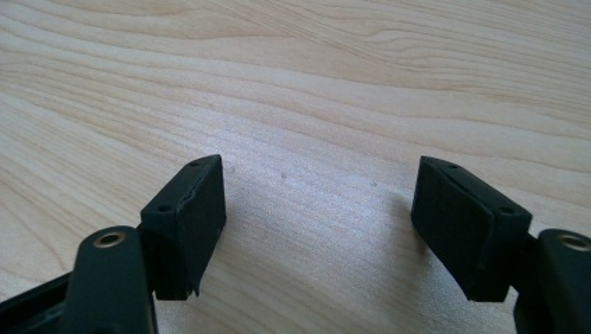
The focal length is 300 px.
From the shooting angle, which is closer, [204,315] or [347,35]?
[204,315]

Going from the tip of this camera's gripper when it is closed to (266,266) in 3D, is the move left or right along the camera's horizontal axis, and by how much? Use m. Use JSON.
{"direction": "left", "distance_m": 0.018}

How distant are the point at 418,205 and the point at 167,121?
10.0 centimetres

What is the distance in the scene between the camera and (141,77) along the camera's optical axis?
0.448 feet

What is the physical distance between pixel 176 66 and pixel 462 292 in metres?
0.145

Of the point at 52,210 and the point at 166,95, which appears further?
the point at 166,95

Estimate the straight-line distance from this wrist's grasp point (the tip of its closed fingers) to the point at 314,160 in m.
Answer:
0.010

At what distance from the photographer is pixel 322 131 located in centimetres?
12.2

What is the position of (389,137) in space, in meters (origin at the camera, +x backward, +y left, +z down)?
(-0.121, -0.038, -0.012)

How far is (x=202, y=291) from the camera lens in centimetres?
9.3

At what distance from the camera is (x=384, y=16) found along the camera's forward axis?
0.519 ft

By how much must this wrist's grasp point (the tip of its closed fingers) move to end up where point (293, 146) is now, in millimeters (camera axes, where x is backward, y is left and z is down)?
(-6, 9, -14)

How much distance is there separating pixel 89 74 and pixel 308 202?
0.116 metres

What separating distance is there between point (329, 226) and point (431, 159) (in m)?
0.039

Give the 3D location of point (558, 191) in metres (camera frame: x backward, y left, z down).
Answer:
(-0.110, -0.096, 0.009)

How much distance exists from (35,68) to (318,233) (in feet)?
0.489

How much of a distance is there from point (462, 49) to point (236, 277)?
14.5cm

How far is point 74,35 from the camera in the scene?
15.0 cm

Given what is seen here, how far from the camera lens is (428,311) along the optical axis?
0.297 feet

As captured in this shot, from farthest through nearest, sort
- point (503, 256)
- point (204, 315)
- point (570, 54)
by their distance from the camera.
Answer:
point (570, 54) → point (204, 315) → point (503, 256)

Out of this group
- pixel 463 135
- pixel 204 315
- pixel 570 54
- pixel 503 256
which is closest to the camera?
pixel 503 256

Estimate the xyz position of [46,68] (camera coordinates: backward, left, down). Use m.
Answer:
(-0.139, 0.115, -0.045)

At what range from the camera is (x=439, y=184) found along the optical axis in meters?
0.079

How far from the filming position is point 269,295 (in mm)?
92

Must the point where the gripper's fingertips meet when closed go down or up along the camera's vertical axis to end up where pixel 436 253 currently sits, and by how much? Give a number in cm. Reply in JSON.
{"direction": "down", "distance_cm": 1.8}

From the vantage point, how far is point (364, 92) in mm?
132
